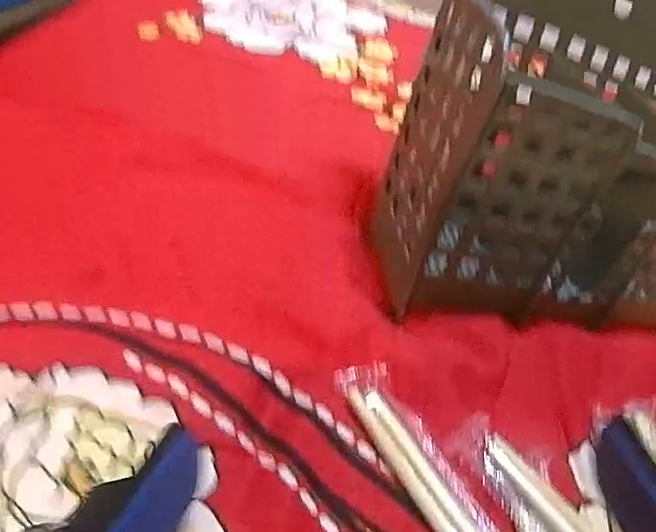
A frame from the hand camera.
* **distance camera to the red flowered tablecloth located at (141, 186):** 23 cm.
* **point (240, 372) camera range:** 18 cm.
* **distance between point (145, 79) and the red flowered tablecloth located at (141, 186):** 11 cm.
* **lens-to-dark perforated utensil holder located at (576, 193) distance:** 19 cm.
